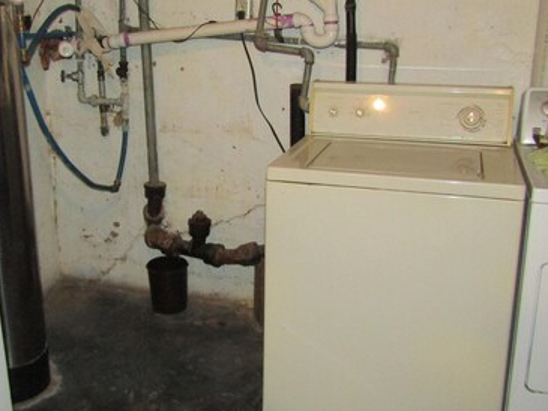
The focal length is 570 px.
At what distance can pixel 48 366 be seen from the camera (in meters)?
2.10

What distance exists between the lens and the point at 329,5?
2.08 meters

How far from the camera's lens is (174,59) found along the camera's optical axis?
2.40 metres

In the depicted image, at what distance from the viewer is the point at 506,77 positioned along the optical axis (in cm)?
215

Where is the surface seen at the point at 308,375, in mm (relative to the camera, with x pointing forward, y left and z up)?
(1722, -100, -500)

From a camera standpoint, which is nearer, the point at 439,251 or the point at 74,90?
the point at 439,251

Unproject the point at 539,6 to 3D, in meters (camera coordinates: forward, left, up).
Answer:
(2.04, -0.93, 0.70)

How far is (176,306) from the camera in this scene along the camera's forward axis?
101 inches

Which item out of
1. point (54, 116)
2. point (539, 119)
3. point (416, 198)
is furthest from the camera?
point (54, 116)

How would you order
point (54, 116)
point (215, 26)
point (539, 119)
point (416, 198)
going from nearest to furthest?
1. point (416, 198)
2. point (539, 119)
3. point (215, 26)
4. point (54, 116)

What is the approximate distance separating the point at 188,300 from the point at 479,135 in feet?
4.89

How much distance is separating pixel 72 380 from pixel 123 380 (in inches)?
7.5

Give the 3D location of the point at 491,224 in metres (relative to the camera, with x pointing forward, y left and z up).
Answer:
(1.46, -0.54, -0.05)

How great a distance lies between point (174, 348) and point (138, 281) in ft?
1.83

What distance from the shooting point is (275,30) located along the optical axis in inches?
87.7

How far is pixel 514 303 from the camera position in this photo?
1.53 metres

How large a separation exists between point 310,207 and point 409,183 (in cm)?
27

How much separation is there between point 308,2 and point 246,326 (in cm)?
137

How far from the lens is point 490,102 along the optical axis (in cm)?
187

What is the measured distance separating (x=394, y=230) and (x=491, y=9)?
3.51 feet

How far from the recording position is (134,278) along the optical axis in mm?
2777

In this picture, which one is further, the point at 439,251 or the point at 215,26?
the point at 215,26

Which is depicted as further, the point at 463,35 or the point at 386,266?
the point at 463,35
